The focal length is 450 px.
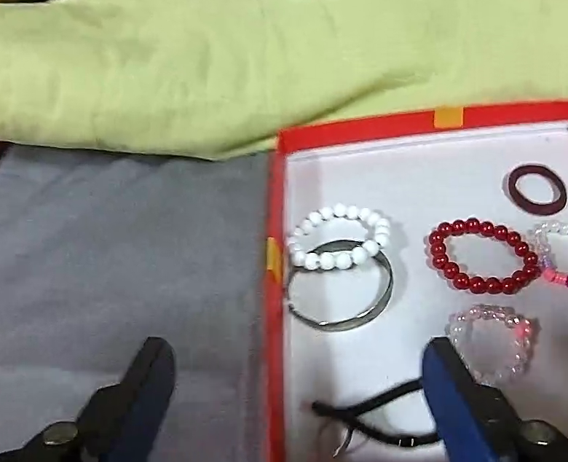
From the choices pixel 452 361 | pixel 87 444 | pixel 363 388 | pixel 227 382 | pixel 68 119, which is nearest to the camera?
pixel 87 444

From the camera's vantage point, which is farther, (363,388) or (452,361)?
(363,388)

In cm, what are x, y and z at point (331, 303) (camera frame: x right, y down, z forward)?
(2.7, 4.1, 24.8)

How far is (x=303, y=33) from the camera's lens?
381 millimetres

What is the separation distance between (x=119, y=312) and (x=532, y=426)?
256 mm

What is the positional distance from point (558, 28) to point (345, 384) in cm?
39.7

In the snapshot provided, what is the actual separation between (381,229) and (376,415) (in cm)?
11.5

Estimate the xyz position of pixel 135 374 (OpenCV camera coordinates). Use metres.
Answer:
(-0.034, 0.033, 0.095)

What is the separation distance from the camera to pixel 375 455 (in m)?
0.181

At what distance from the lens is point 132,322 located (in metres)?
0.268

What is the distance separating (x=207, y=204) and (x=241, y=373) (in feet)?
0.501

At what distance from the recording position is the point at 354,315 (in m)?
0.231

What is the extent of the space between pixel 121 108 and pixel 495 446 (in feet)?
1.178

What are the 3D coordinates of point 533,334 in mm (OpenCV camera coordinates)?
(132, 55, 206)

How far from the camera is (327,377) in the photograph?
0.215 metres

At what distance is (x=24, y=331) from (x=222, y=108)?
23.3 centimetres

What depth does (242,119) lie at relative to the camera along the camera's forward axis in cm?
36.1

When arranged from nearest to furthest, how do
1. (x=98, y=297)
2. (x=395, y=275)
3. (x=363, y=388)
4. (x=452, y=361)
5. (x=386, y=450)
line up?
(x=452, y=361) < (x=386, y=450) < (x=363, y=388) < (x=395, y=275) < (x=98, y=297)

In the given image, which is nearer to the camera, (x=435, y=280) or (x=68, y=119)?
(x=435, y=280)

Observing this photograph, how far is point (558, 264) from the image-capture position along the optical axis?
0.768ft

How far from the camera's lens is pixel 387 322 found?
0.760ft

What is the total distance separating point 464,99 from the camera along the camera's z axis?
13.91 inches
